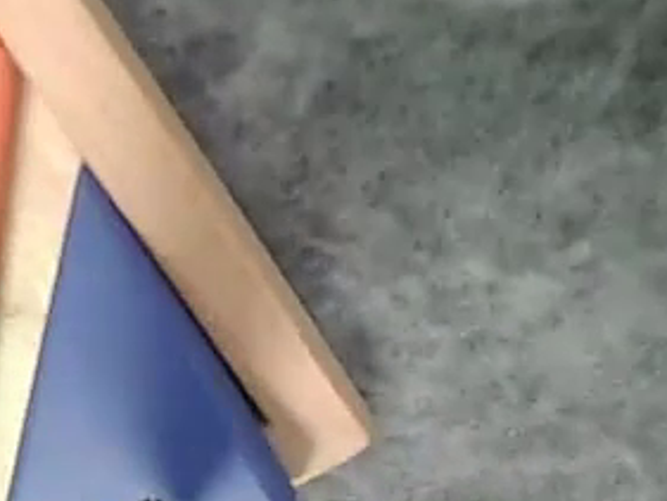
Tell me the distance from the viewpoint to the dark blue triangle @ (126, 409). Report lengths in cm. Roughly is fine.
roughly 13 centimetres

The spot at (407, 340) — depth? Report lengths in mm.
roughly 143 millimetres

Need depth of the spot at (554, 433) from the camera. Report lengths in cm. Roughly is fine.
roughly 15 centimetres

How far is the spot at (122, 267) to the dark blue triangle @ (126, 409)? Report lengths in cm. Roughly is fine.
roughly 2 centimetres

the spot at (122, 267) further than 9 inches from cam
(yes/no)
no

